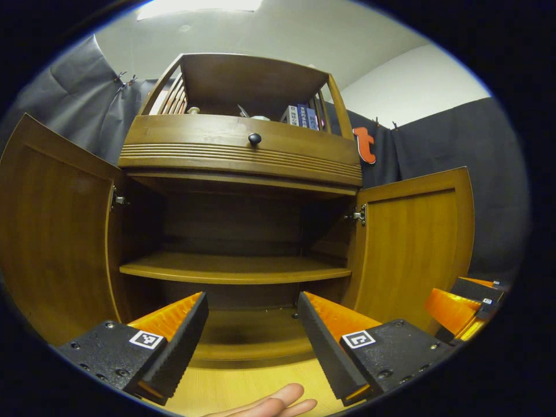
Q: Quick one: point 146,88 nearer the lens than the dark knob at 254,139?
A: no
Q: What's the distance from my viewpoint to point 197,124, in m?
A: approximately 0.306 m
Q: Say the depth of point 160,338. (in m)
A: approximately 0.052 m
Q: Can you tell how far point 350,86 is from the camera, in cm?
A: approximately 173.9 cm
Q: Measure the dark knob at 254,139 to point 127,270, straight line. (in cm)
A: approximately 38.4 cm
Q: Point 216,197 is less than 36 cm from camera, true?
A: no
